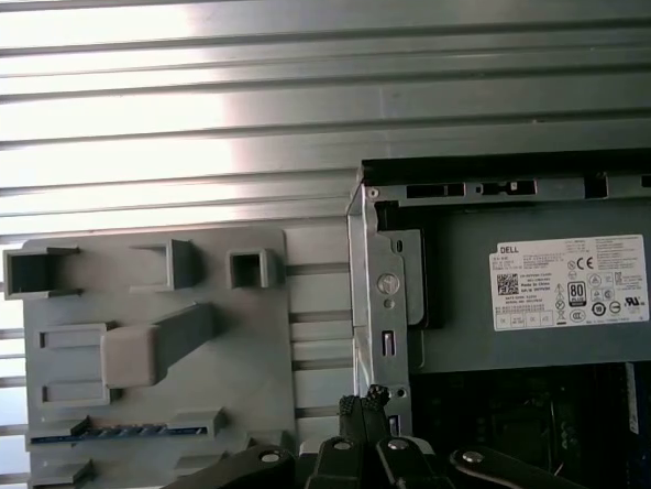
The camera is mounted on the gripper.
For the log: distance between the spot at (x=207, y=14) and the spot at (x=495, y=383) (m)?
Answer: roughly 0.39 metres
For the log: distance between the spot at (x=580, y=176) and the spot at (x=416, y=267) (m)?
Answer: roughly 0.09 metres
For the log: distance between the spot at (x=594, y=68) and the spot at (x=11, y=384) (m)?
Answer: roughly 0.56 metres
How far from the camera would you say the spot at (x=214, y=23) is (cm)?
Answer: That's 37 centimetres.
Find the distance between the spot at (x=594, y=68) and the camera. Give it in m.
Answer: Estimated at 0.37 metres.
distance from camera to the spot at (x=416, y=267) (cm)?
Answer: 20 centimetres or so.
